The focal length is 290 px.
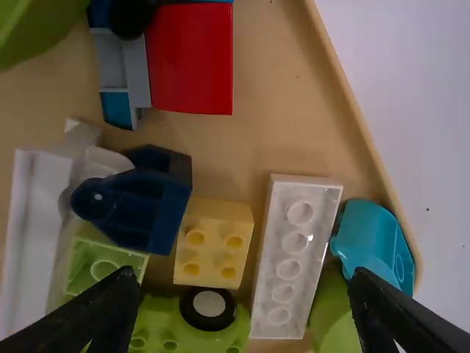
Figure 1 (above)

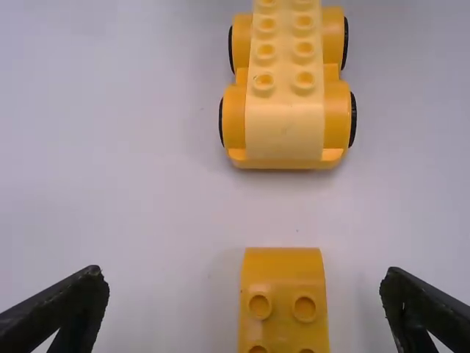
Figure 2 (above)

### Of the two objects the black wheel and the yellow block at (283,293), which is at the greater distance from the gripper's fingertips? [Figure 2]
The black wheel.

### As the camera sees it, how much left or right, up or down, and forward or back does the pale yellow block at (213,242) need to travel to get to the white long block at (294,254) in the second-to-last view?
Right: 3.9 cm; down: 0.9 cm; forward: 1.5 cm.

